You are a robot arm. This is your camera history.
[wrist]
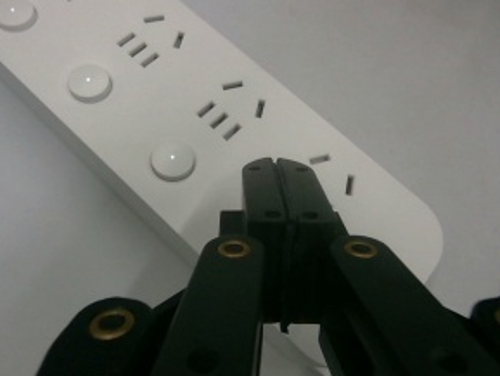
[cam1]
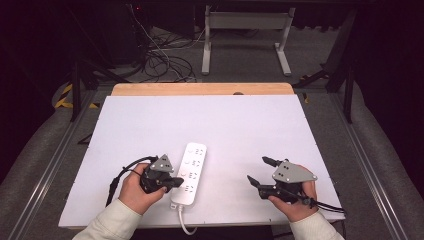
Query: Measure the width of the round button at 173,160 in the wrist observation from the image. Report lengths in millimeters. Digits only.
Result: 14
